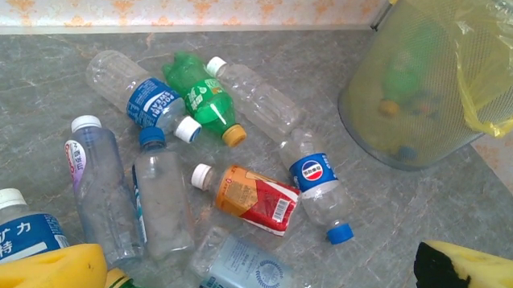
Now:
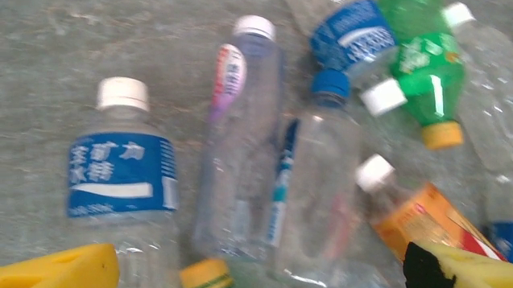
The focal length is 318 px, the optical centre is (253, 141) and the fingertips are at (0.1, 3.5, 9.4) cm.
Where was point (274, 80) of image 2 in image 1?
[108, 149]
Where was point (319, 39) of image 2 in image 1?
[132, 112]
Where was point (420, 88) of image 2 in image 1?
[208, 114]
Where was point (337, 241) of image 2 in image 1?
[186, 221]
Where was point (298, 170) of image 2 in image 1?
[145, 193]
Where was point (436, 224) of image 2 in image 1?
[241, 184]
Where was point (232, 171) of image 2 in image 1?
[100, 213]
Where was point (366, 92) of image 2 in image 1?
[175, 131]
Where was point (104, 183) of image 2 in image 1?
[9, 254]
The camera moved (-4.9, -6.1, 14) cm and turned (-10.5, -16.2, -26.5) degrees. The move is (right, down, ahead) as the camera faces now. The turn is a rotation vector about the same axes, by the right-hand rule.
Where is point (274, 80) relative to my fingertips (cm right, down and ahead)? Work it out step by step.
In image 1: (108, 149)
Lens distortion: small
With the camera's turn undone = (108, 149) rotated by (10.5, 16.2, 26.5) degrees = (225, 51)
Parallax in x = 225 − 274 = -49 px
Pixels from centre = 225 − 253 = -28 px
Depth = (focal length × move right − pixels from centre × move ahead) / parallax = (318 × (-4.9) − (-28) × 14) / (-49) = (-1558.2 − (-392)) / (-49) = -1166.2 / (-49) = 23.8 cm
Right of the camera = (x − centre x) × depth / focal length = (274 − 253) × 23.8 / 318 = 1.6 cm
Down from the camera = (y − centre y) × depth / focal length = (80 − 141) × 23.8 / 318 = -4.6 cm
From the fingertips = (right, down, depth) − fingertips = (1.6, -4.6, 23.8) − (0.1, 3.5, 9.4) = (1.5, -8.1, 14.4) cm
Would the fingertips close on that exact spot? no
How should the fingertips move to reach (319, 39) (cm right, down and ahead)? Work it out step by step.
In image 1: (132, 112)
Lens distortion: small
With the camera's turn undone = (132, 112) rotated by (10.5, 16.2, 26.5) degrees = (259, 26)
Parallax in x = 259 − 319 = -60 px
Pixels from centre = 259 − 253 = 6 px
Depth = (focal length × move right − pixels from centre × move ahead) / parallax = (318 × (-4.9) − 6 × 14) / (-60) = (-1558.2 − 84) / (-60) = -1642.2 / (-60) = 27.4 cm
Right of the camera = (x − centre x) × depth / focal length = (319 − 253) × 27.4 / 318 = 5.7 cm
Down from the camera = (y − centre y) × depth / focal length = (39 − 141) × 27.4 / 318 = -8.8 cm
From the fingertips = (right, down, depth) − fingertips = (5.7, -8.8, 27.4) − (0.1, 3.5, 9.4) = (5.6, -12.3, 18.0) cm
Would the fingertips close on that exact spot? no
